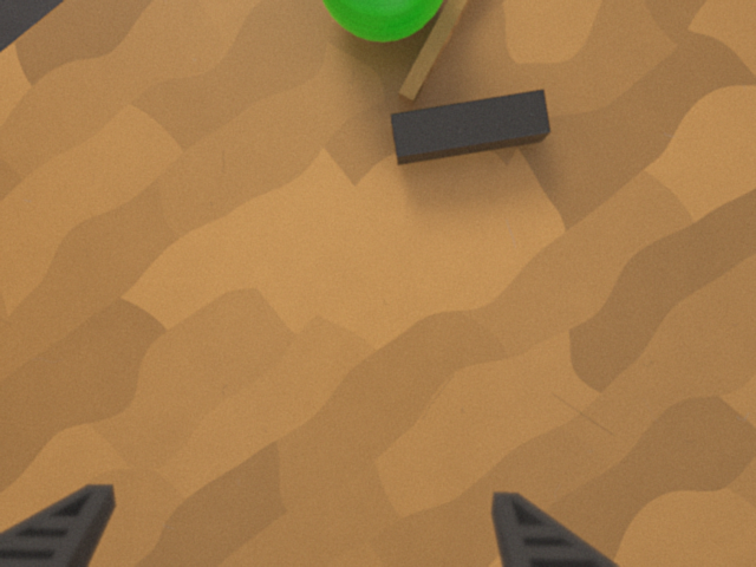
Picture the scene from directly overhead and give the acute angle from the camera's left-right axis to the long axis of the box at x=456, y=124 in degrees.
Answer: 9 deg
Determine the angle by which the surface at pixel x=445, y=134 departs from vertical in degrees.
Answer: 90 deg
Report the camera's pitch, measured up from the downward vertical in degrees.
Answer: 2 deg
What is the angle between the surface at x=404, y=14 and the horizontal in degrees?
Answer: 64 deg
